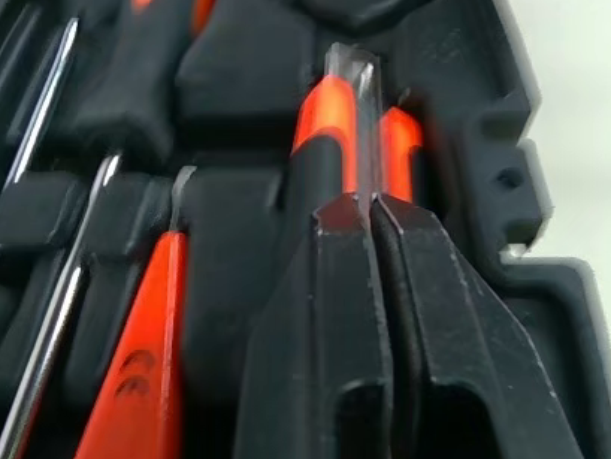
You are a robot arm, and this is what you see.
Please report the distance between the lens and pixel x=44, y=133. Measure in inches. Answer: 5.8 inches
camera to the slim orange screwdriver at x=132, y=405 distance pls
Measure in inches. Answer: 4.0 inches
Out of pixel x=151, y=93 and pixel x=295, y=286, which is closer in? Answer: pixel x=295, y=286
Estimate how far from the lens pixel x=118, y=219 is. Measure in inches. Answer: 4.9 inches
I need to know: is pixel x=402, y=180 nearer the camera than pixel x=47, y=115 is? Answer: yes
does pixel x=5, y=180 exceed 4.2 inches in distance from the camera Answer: yes
